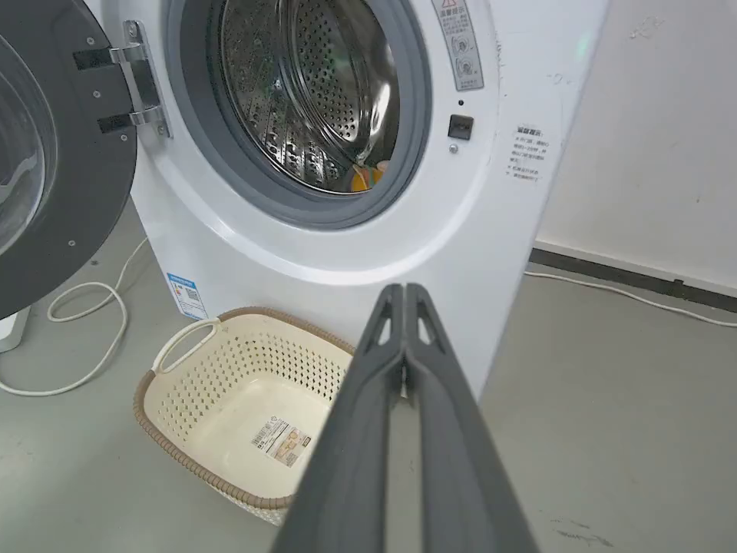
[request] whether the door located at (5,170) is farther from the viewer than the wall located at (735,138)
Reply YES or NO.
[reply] NO
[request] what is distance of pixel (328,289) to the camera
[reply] Its depth is about 55.4 centimeters.
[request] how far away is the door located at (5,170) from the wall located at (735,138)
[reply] I get 110.6 centimeters.
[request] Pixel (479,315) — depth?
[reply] 46.0 centimeters or so.
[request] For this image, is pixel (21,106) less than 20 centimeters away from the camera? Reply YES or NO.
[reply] NO
